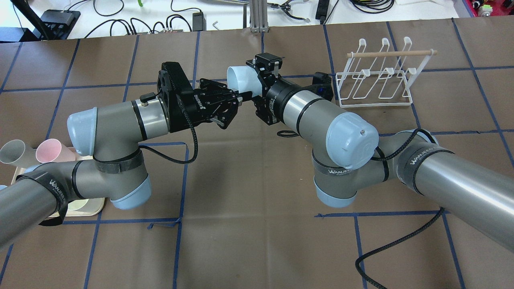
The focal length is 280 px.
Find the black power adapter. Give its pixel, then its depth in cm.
(199, 25), 118.9 cm
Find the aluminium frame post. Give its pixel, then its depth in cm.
(259, 24), 103.7 cm
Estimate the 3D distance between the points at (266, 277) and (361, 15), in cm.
108.1
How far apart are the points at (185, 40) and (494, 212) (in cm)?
105.8
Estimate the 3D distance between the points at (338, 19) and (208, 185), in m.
0.881
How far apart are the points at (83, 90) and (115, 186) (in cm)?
67.6
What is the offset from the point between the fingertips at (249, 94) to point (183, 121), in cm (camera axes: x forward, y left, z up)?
-8.7, 11.8, -6.6
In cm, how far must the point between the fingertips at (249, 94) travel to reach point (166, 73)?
19.1
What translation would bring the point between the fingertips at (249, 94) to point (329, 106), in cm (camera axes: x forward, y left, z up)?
-16.2, -13.1, -4.7
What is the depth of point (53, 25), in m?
1.235
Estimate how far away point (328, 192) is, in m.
0.493
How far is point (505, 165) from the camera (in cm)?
80.7
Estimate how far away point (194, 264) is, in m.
0.745
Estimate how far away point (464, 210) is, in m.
0.352
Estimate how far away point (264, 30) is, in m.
1.054
